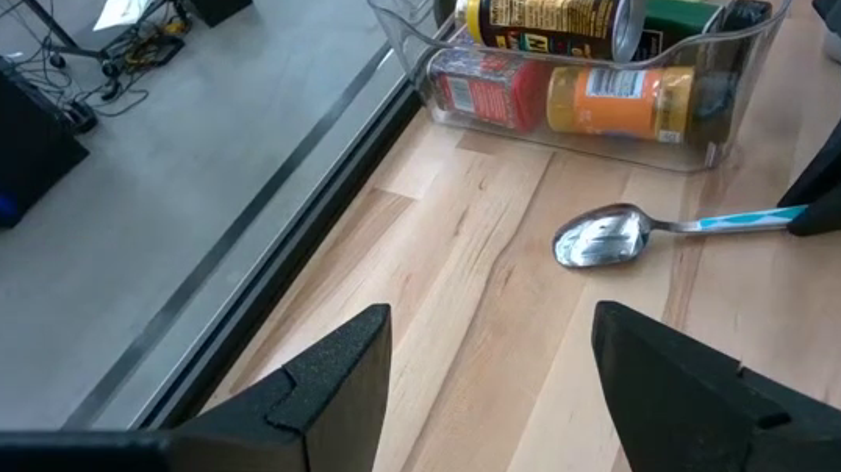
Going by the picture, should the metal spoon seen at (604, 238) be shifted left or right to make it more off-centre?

right

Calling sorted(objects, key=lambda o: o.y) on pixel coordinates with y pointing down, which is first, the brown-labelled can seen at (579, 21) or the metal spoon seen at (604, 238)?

the brown-labelled can

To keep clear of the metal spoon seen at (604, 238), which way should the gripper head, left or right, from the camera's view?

left

